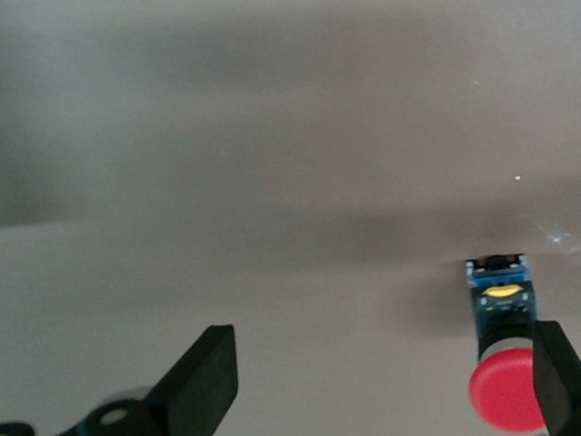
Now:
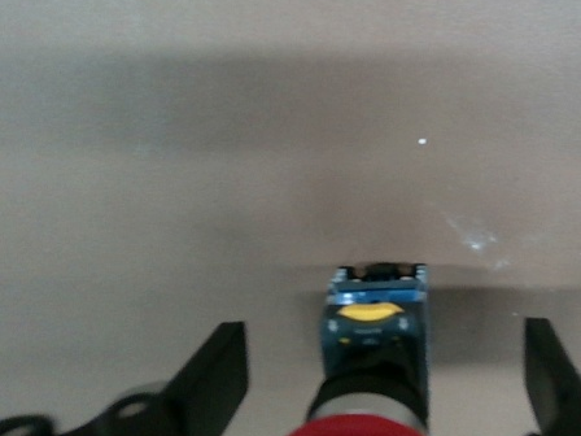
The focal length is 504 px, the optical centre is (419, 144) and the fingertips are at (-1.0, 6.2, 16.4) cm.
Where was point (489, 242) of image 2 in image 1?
[565, 236]
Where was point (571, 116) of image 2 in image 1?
out of view
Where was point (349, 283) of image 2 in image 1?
[479, 272]
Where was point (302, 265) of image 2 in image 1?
[442, 260]
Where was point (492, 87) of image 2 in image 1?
[561, 139]
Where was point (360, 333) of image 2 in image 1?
[499, 304]
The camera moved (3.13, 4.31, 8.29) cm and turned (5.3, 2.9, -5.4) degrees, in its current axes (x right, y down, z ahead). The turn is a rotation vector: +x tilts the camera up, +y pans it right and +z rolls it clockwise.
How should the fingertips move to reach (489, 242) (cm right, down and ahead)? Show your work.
Same point in image 1: (565, 236)
Lens distortion: small
Without the rotation = (565, 236) rotated by (-5.3, -2.9, 5.4) degrees = (529, 296)
Parallax in y = 296 - 242 = 54 px
Pixels from centre = 296 - 144 = 152 px
Depth = (focal length · move down - pixels from centre · move ahead) / parallax = (504 · 4.31 - 152 · 8.29) / 54 = (2172.24 - 1260.08) / 54 = 912.16 / 54 = 16.9 cm
Right of the camera = (x - centre x) · depth / focal length = (489 - 419) · 16.9 / 504 = 2.3 cm
Down from the camera = (y - centre y) · depth / focal length = (242 - 144) · 16.9 / 504 = 3.3 cm
From the fingertips = (right, down, depth) - fingertips = (2.3, 3.3, 16.9) - (-1.0, 6.2, 16.4) = (3.3, -2.9, 0.5) cm
Would closing now pinch that exact spot? no
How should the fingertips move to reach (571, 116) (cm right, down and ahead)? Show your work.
Same point in image 1: out of view, so can't triangulate
Depth ≈ 15.5 cm
Right of the camera = (x - centre x) · depth / focal length = (571 - 419) · 15.5 / 504 = 4.7 cm
Down from the camera = (y - centre y) · depth / focal length = (116 - 144) · 15.5 / 504 = -0.9 cm
From the fingertips = (right, down, depth) - fingertips = (4.7, -0.9, 15.5) - (-1.0, 6.2, 16.4) = (5.7, -7.1, -0.9) cm
Would closing now pinch that exact spot? no
